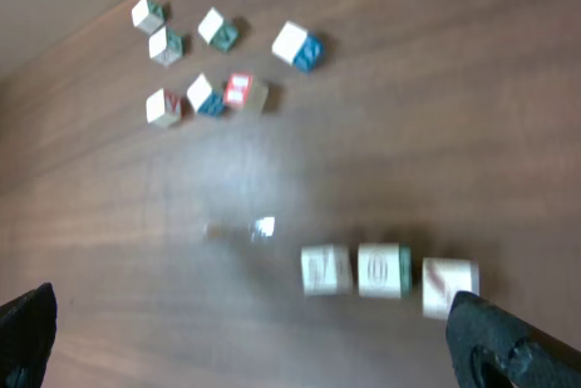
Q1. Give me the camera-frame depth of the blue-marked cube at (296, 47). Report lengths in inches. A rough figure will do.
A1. 15 in.

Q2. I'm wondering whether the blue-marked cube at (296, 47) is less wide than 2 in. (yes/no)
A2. Yes.

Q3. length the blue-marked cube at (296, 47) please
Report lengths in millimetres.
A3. 44 mm.

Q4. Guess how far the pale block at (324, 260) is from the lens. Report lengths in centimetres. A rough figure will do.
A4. 31 cm.

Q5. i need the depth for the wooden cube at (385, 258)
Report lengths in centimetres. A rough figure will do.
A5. 28 cm.

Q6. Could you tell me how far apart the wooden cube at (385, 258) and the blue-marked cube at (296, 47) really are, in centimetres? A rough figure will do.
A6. 20 cm.

